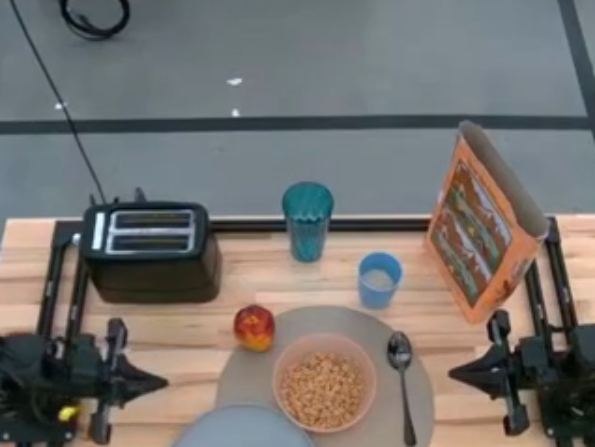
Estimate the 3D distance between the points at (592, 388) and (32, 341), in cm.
81.0
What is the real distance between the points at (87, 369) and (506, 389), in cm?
58.4
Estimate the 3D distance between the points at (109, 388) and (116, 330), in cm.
8.7
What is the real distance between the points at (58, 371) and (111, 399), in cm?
8.6
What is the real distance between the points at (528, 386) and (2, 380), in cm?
74.1
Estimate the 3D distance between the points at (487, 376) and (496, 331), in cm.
8.0
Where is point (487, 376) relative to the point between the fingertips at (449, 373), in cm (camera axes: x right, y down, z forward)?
4.9, 0.4, -1.9
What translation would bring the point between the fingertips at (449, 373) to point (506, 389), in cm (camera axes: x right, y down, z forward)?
7.3, 2.1, -2.8
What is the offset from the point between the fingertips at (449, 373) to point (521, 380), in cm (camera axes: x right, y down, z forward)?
9.3, 0.8, -3.2
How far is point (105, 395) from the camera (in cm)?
84.6
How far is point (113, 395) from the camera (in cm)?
84.7
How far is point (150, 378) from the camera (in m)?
0.87
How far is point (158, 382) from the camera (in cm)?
87.3
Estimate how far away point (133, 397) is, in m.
0.88
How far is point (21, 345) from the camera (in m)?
0.79
